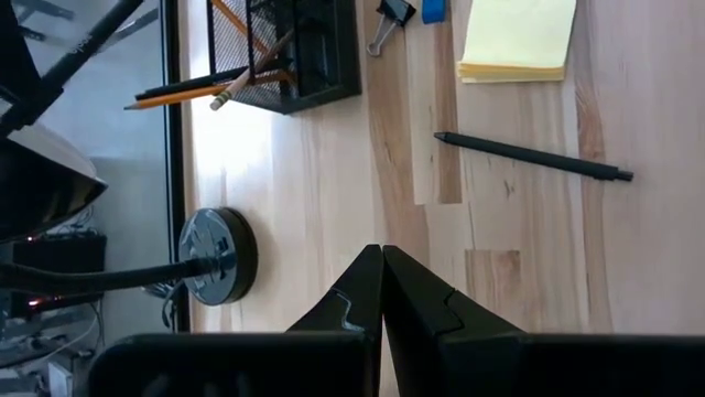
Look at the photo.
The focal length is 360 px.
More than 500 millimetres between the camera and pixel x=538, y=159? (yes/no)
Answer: No
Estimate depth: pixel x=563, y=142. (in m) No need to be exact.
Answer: 0.27 metres
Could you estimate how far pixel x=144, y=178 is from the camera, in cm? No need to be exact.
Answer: 225 centimetres
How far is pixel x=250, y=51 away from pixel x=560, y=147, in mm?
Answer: 261 millimetres
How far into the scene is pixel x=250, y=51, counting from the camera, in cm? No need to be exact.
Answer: 30 centimetres
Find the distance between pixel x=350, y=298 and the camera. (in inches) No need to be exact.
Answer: 3 inches
